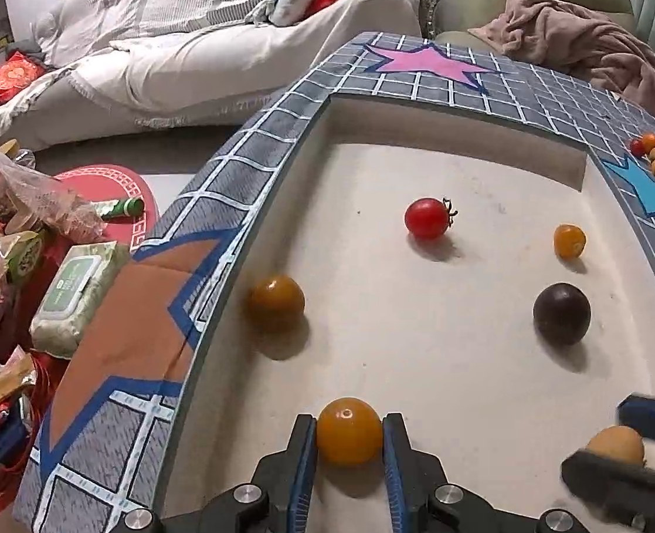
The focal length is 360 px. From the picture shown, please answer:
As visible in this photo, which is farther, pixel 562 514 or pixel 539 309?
pixel 539 309

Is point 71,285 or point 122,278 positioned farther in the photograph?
point 71,285

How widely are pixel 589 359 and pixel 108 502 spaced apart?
0.730 ft

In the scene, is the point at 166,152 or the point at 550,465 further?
the point at 166,152

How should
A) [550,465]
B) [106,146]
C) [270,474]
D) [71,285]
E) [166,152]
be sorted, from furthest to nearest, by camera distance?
[106,146] > [166,152] > [71,285] > [550,465] > [270,474]

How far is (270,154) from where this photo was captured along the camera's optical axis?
0.837 ft

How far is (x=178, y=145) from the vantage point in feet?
4.433

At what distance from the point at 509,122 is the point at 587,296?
0.478 feet

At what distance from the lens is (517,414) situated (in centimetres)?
12.2

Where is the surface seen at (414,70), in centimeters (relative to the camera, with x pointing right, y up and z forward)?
(10.4, 25.5, 40.6)

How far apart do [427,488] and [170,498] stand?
0.247ft

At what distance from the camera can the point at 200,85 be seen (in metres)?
1.046

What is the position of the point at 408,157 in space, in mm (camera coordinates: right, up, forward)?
(56, 79, 246)

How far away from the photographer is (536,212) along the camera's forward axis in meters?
0.208

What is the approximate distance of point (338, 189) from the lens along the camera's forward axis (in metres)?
0.219

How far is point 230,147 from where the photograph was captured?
0.832 ft

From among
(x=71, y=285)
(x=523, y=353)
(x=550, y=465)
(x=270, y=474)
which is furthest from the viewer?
(x=71, y=285)

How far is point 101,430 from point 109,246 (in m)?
0.354

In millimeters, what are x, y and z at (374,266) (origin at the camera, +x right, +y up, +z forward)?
(23, 0, 175)

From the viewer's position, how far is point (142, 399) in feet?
0.432

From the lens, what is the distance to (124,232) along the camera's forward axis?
511 mm

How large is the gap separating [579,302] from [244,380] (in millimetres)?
146

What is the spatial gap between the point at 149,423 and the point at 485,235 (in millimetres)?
193
